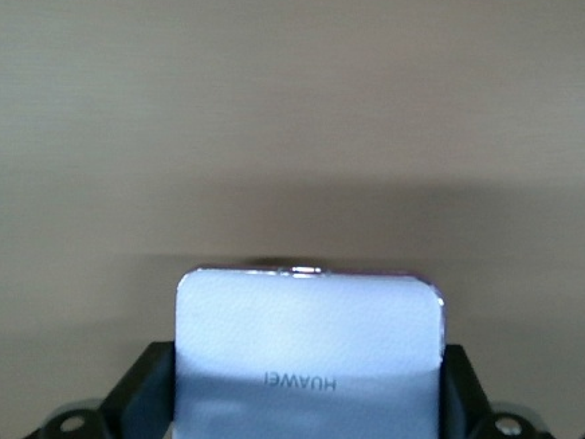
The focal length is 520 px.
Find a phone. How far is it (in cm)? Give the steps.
Position in the image: (307, 367)
Opposite edges: (176, 380), (439, 380)
Apparent span = 439 − 176 = 263 px
Real span ≈ 7.1 cm
Distance = focal length × real span / apparent span = 520 × 7.1 / 263 = 14.0 cm
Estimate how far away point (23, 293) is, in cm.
17.6
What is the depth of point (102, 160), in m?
0.18
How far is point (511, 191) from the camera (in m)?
0.19
